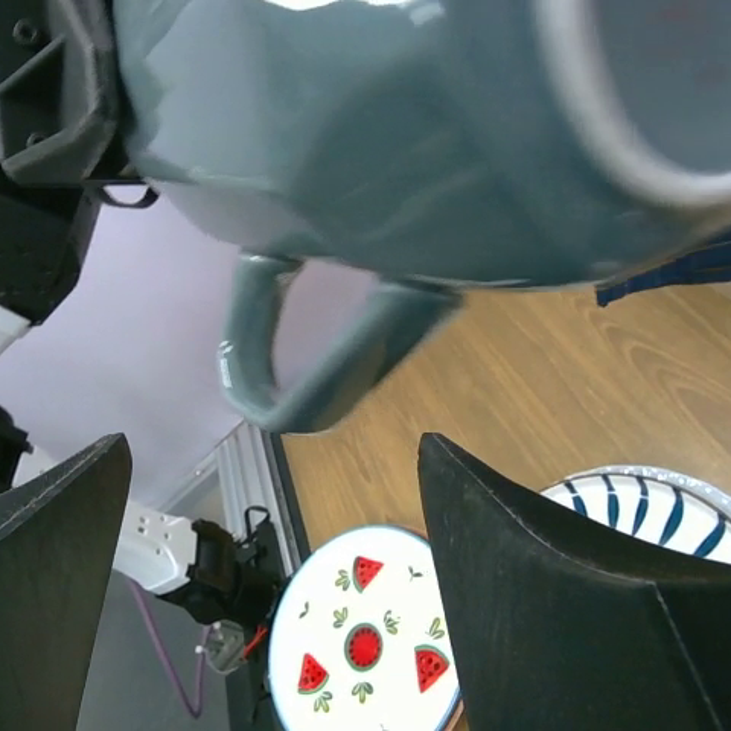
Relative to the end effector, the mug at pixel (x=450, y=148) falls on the right.
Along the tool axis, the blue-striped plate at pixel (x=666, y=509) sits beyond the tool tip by 104mm.
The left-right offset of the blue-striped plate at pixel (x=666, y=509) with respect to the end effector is 259mm right.
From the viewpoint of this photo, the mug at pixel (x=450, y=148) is 66mm away.
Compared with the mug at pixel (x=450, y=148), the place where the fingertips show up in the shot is lower.
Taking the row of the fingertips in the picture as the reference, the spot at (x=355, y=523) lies below it.
